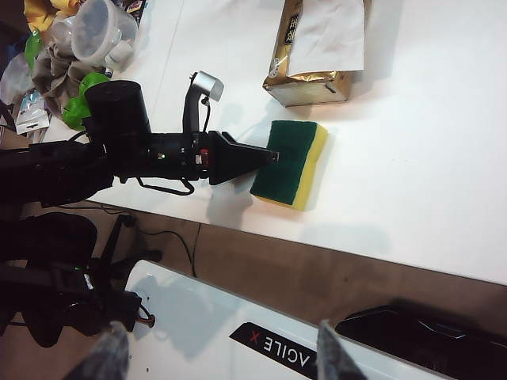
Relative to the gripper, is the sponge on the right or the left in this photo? right
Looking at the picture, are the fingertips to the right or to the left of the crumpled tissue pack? left
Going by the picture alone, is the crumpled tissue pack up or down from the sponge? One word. up
